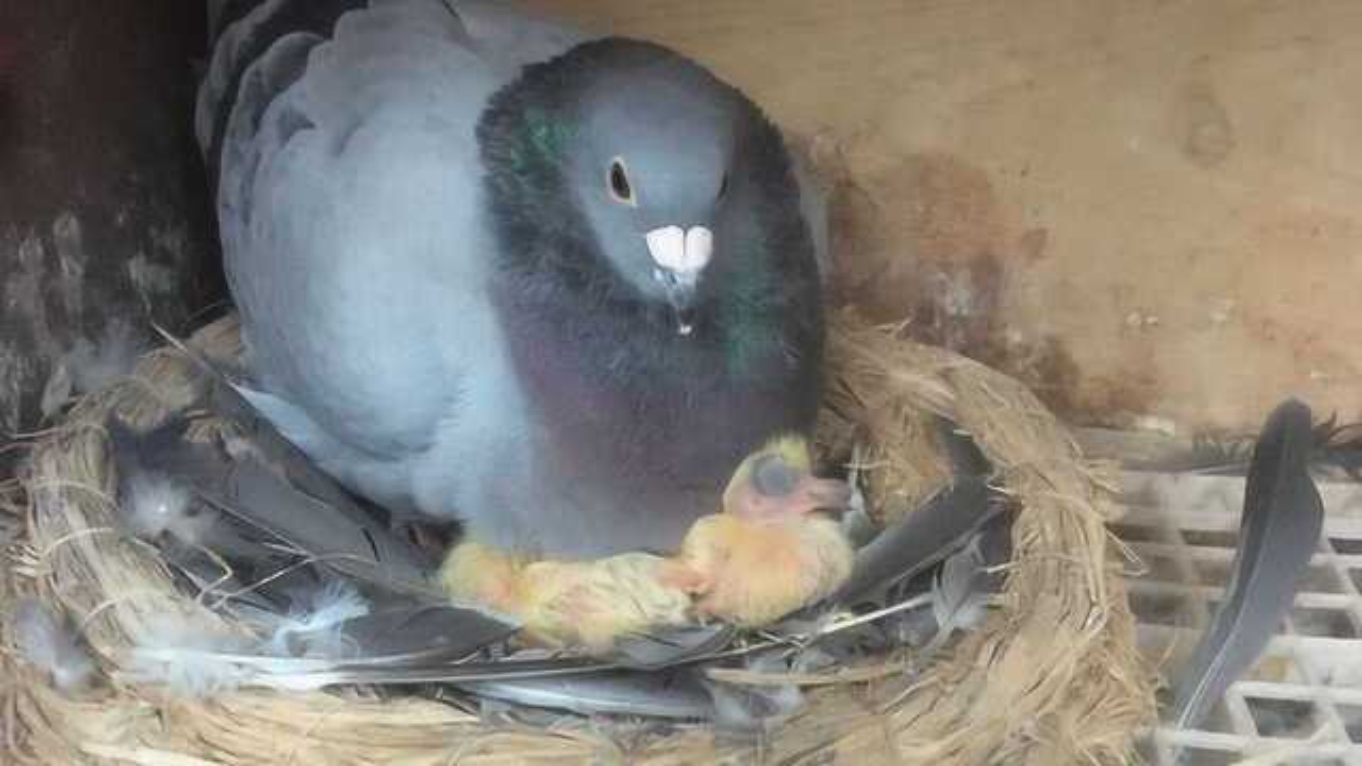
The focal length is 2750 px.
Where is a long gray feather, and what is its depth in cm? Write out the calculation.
Position in the image: (1256, 562)
Endpoints: (1192, 724), (1307, 409)
Span in pixels = √((1307 − 1192)² + (724 − 409)²) = 335 px
True span ≈ 8.5 cm
Distance from the camera = focal length × true span ÷ span in pixels = 2750 × 8.5 ÷ 335 = 69.8 cm
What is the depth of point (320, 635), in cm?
64.9
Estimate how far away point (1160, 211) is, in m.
0.774
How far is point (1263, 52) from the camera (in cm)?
75.3
